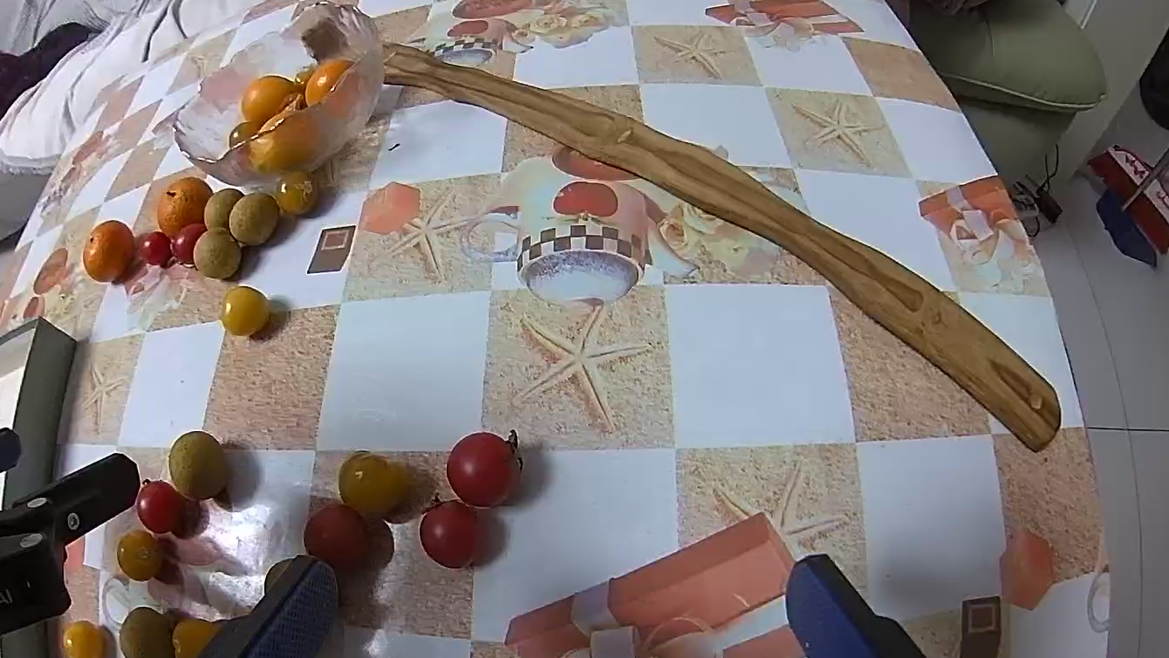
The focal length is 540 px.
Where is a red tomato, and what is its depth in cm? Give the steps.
Position in the image: (482, 468)
Endpoints: (446, 469), (521, 469)
Span in pixels = 521 - 446 = 75 px
True span ≈ 2.3 cm
Depth = focal length × true span / span in pixels = 540 × 2.3 / 75 = 16.6 cm
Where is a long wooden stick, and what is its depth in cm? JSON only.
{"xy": [909, 306], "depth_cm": 17.1}
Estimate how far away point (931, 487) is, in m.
0.158
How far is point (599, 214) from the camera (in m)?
0.210
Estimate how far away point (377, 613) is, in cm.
16.7
